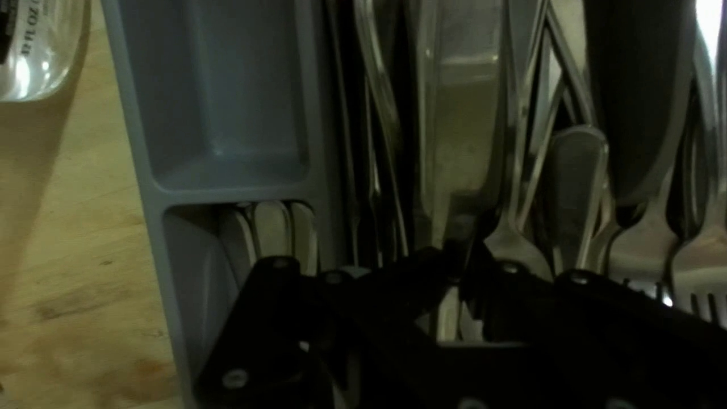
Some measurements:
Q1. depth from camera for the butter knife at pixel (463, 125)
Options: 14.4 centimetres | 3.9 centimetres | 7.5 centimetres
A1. 14.4 centimetres

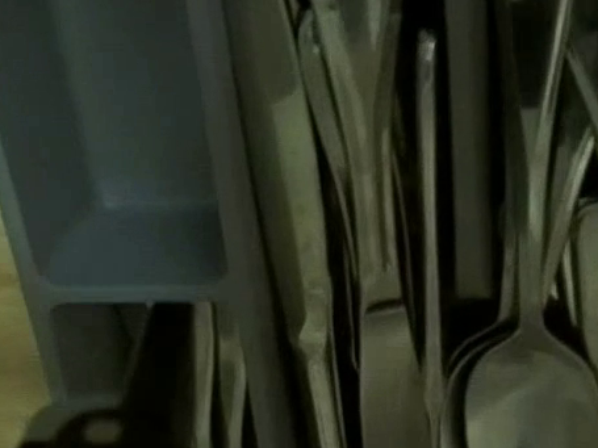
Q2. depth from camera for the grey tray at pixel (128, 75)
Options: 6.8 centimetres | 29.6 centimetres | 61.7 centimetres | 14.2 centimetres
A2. 29.6 centimetres

